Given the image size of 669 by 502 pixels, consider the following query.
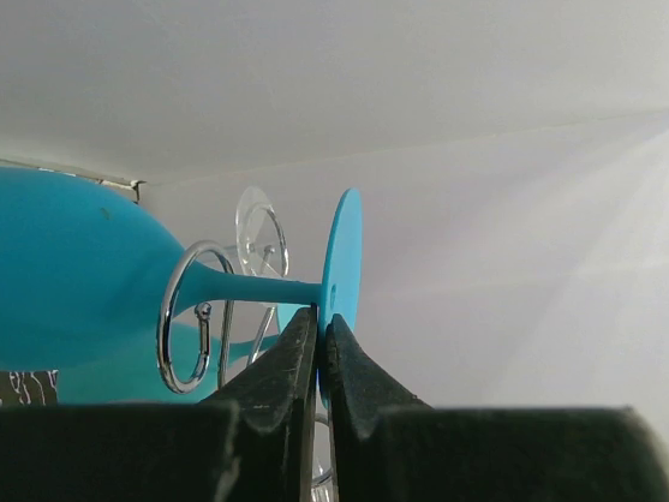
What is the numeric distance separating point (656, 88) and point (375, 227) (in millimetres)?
442

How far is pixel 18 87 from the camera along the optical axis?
36.2cm

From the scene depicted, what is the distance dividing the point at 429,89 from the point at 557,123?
34.3 cm

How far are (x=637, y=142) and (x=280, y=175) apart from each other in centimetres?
59.5

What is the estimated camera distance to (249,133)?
24.24 inches

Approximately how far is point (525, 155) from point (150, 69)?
0.62 m

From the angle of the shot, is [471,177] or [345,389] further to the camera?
[471,177]

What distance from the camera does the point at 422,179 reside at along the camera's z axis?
2.647 ft

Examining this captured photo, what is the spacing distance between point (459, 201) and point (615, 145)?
0.874 feet

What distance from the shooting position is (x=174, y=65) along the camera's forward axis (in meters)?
0.38

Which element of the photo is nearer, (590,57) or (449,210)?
(590,57)

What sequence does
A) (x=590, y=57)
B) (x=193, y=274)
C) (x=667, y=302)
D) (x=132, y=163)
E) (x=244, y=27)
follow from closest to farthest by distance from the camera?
(x=193, y=274)
(x=244, y=27)
(x=590, y=57)
(x=132, y=163)
(x=667, y=302)

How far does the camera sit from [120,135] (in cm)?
53.5

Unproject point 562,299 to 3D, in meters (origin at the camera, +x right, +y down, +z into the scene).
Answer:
(0.375, 0.080, 0.776)

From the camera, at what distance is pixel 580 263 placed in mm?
773

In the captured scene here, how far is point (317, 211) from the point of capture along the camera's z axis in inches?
32.61

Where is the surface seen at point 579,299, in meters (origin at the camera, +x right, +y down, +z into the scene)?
(0.401, 0.080, 0.772)

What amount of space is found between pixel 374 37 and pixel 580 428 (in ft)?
1.31

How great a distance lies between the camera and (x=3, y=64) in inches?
12.71

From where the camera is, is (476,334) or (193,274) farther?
(476,334)

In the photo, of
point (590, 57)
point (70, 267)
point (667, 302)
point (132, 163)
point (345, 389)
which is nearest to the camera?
point (345, 389)

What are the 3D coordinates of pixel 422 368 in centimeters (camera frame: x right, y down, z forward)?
(14.9, 20.0, 80.4)

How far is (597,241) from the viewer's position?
0.77 metres
